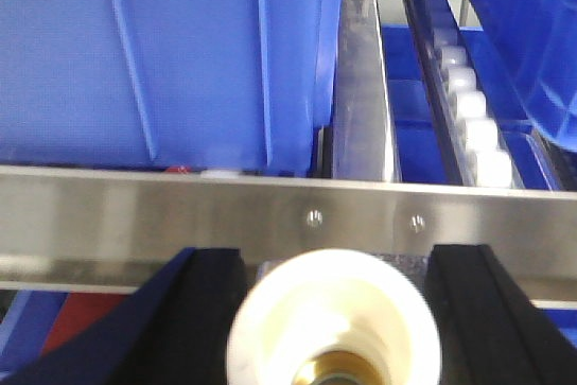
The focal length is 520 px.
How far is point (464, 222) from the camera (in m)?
0.278
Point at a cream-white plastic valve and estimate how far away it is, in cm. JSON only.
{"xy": [331, 302], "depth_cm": 10.2}
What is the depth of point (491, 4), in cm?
47.5
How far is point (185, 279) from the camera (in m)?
0.098
